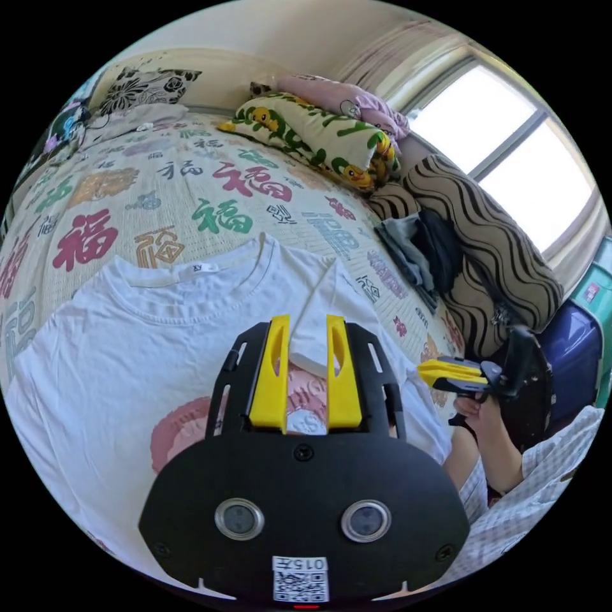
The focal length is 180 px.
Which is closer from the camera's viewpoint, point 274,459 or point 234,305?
point 274,459

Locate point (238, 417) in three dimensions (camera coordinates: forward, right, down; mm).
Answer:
(60, -27, 41)

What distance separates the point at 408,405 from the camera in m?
0.29

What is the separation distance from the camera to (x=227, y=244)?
0.26 m

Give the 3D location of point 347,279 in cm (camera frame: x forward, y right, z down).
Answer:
(37.5, 8.4, -7.0)

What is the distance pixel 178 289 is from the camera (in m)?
0.20

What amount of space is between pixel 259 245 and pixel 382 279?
0.34m

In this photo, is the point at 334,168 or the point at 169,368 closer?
the point at 169,368

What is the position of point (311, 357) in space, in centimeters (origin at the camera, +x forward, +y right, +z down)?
(24.7, 0.4, 6.4)

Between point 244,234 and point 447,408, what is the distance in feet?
2.14

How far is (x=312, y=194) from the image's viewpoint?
0.54m

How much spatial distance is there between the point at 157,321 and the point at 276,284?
17.8 cm

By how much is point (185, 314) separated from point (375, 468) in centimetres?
23.0

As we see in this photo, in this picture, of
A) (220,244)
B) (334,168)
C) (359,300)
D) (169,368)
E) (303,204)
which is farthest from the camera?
(334,168)

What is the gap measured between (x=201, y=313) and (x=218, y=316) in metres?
0.02

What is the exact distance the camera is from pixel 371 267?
472 millimetres

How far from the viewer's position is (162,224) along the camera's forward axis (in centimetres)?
21.7

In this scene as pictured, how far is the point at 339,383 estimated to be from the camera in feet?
0.24

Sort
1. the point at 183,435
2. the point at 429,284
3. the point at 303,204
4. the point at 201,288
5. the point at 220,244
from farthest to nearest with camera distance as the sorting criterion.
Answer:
the point at 429,284 > the point at 303,204 > the point at 220,244 > the point at 201,288 > the point at 183,435

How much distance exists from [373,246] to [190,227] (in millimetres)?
542

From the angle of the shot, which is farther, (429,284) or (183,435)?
(429,284)

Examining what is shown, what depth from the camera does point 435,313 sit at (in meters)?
0.59

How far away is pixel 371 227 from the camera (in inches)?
27.13
